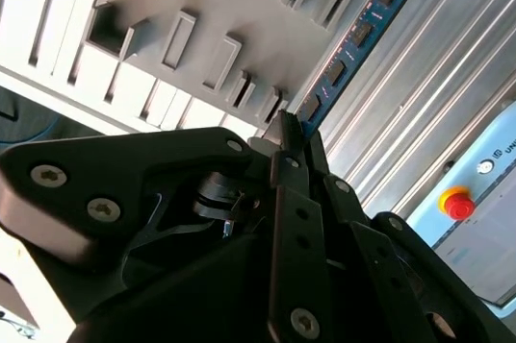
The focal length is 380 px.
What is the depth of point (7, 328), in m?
1.63
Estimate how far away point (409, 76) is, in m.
0.39
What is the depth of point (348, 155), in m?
0.44
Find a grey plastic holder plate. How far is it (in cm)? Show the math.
Position in the image: (233, 25)
Opposite edges: (88, 33), (338, 33)
Span in the image = 338 - 88 = 250 px
Actual span: about 22.8 cm
Distance = focal length * actual span / span in the image = 380 * 22.8 / 250 = 34.7 cm
